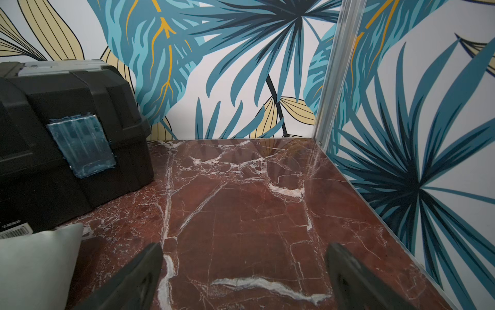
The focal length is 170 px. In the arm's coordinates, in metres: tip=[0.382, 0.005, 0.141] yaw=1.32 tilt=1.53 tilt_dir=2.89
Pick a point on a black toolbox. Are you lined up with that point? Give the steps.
Black toolbox: pixel (47, 91)
Where the gripper would land, going straight down: below the picture
Error right in the picture ≈ -0.223 m
Error up in the picture ≈ 0.141 m
Picture right, in the arm's axes = (cos(yaw), sin(yaw)) = (cos(1.32), sin(1.32)) = (0.248, 0.969)
Picture up, in the arm's axes = (-sin(yaw), cos(yaw)) = (-0.969, 0.248)
Move = error right * picture right + error up * picture up = -0.223 * (0.248, 0.969) + 0.141 * (-0.969, 0.248) = (-0.192, -0.181) m
Goal = tip + move = (0.382, 0.005) + (-0.192, -0.181) = (0.190, -0.176) m
Length of the move = sqrt((-0.192)^2 + (-0.181)^2) = 0.264 m
Lined up (within 0.02 m)? 0.264 >= 0.02, so no
